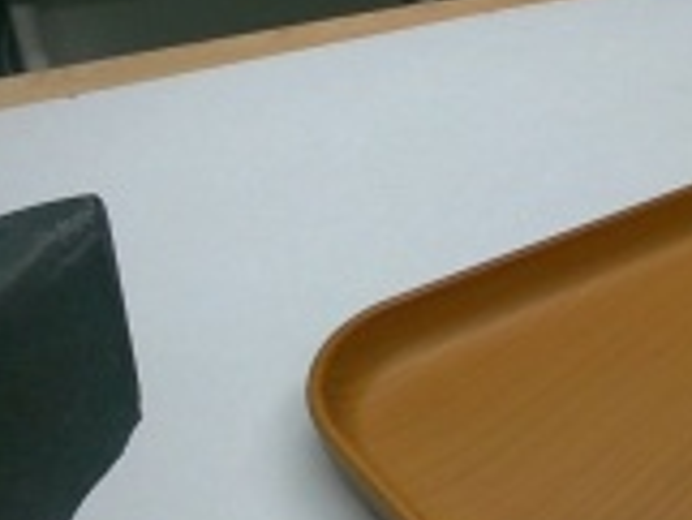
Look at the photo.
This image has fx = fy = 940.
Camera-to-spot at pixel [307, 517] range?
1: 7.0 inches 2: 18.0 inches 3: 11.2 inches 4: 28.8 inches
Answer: 1: 7.0 inches
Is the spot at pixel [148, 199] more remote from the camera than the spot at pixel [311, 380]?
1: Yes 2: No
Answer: 1: Yes
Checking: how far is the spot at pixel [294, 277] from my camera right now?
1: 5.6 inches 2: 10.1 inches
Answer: 2: 10.1 inches
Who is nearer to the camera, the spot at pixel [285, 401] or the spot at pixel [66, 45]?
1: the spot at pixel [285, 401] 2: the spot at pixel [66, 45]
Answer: 1: the spot at pixel [285, 401]
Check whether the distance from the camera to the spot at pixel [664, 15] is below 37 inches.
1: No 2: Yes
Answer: 2: Yes
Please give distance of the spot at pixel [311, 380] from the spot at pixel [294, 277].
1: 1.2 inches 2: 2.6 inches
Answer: 2: 2.6 inches
